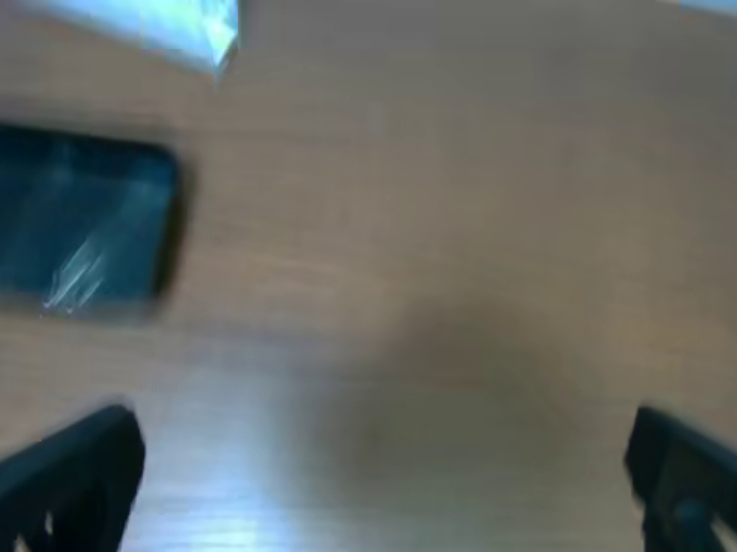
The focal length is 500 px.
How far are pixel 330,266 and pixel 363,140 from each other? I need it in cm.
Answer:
11.3 centimetres
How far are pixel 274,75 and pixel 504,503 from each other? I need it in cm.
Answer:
37.7 centimetres
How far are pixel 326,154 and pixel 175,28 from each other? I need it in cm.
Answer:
16.3 centimetres
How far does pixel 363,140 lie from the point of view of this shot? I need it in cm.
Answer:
41.4 centimetres
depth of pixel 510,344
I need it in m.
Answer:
0.375 metres
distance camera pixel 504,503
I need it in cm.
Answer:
33.9 centimetres
